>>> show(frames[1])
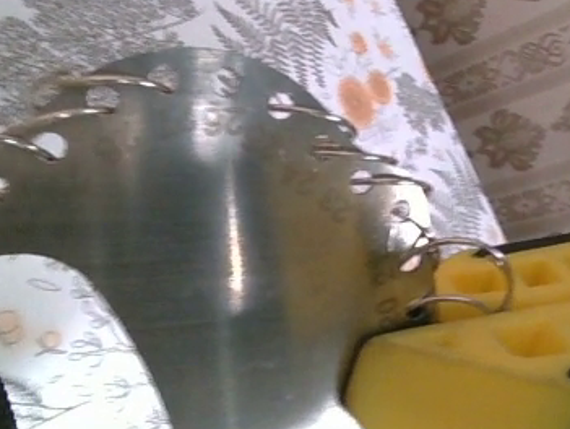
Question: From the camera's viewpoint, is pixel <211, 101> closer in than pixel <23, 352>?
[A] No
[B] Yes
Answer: B

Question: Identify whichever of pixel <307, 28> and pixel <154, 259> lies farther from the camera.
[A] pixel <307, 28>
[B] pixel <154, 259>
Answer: A

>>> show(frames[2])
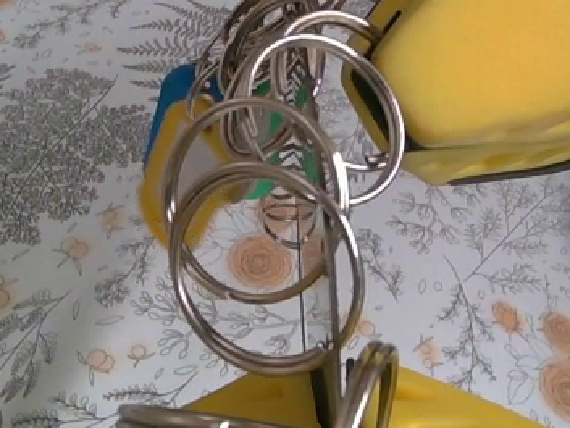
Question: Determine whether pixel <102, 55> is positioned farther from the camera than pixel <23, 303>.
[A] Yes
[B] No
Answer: A

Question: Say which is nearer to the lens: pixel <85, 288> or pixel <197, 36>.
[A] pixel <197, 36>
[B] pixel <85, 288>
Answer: B

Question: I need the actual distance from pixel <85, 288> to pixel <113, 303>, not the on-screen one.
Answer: 18 millimetres.

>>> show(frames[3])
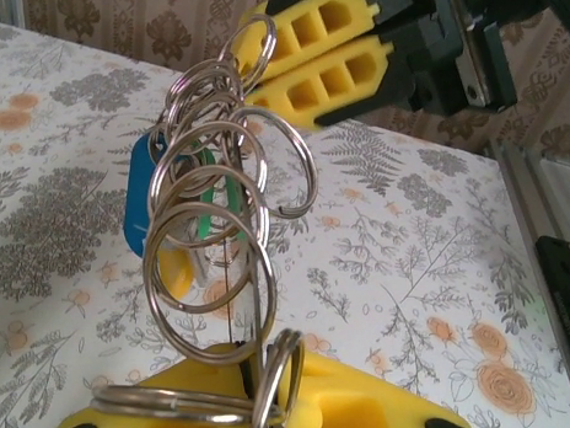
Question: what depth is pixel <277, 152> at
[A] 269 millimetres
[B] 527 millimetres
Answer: B

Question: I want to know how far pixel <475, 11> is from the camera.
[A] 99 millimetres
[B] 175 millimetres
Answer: B

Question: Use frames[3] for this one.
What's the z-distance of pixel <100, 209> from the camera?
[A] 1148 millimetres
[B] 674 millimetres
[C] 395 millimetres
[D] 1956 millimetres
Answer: C

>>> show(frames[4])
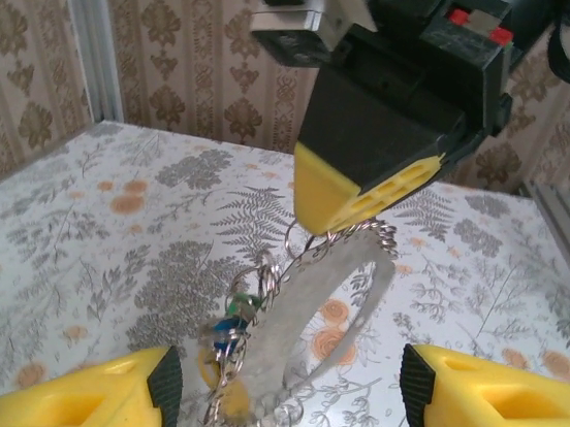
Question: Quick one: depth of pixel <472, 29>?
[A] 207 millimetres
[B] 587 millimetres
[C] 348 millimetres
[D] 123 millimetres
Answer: D

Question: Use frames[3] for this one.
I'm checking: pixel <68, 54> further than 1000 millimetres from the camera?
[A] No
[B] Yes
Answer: A

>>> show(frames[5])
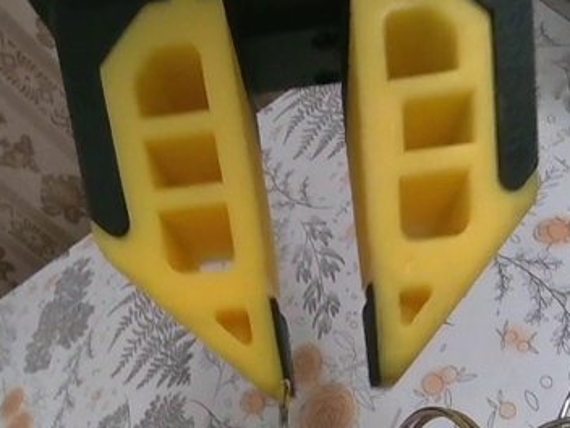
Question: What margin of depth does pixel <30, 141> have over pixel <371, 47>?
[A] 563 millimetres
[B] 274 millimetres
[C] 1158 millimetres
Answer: A

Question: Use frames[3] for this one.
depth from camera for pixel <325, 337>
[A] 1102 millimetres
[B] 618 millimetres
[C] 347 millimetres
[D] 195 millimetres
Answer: C

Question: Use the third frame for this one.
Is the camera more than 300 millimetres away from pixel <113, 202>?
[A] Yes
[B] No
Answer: A

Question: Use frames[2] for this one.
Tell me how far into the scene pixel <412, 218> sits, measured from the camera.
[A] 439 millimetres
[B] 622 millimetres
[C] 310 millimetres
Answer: A

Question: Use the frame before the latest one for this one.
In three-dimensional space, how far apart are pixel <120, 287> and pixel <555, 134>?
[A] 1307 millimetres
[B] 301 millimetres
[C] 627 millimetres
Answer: C

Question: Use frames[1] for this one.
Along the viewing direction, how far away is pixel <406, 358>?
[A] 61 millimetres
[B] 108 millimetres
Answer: B

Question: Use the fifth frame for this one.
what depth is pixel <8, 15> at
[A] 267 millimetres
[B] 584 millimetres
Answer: B

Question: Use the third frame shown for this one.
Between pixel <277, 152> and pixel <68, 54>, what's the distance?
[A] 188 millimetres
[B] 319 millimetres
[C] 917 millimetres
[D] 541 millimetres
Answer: B

